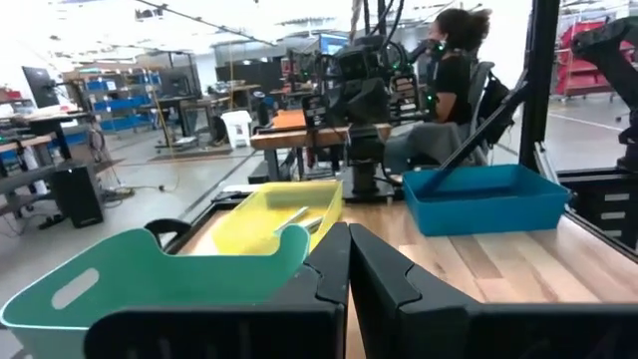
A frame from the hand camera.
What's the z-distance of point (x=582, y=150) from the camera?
3.32 m

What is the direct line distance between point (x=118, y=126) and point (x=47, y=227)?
2.84 m

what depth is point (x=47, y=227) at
3.03 m

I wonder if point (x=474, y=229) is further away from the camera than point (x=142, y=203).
No

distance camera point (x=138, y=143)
5.74 m

